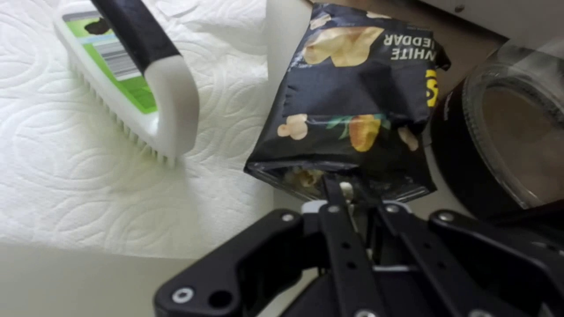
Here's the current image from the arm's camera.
Question: Where along the depth axis is the black handle @ (136, 31), counting from the camera? Use a full sentence.
Answer: The estimated depth of the black handle @ (136, 31) from the camera is 14.0 centimetres.

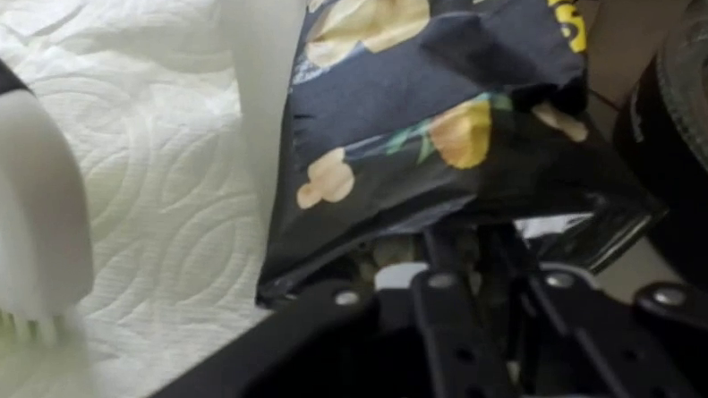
Question: Where along the depth axis is the surface at (682, 291), counting from the camera? Use a full sentence.
Answer: The estimated depth of the surface at (682, 291) from the camera is 12.2 centimetres.

